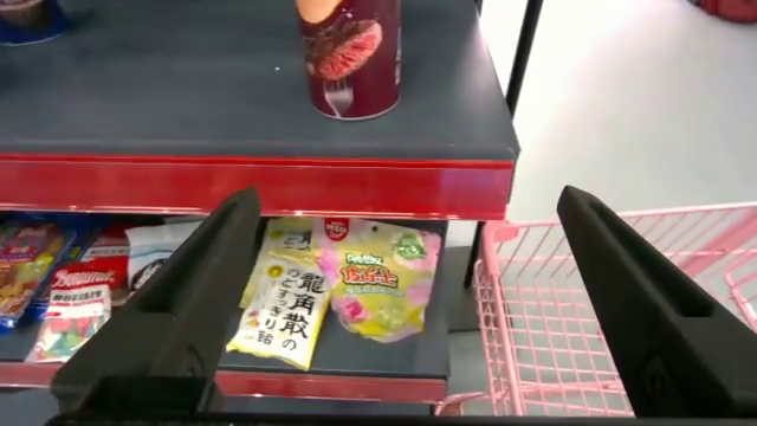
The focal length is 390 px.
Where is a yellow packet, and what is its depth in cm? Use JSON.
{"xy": [376, 256], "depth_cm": 50.5}
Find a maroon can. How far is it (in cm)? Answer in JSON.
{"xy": [350, 28], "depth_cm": 22.1}
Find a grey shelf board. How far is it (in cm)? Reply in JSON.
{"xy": [169, 78], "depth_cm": 32.3}
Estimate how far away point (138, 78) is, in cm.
32.7
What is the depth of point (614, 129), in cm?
178.6
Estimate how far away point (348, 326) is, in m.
0.601
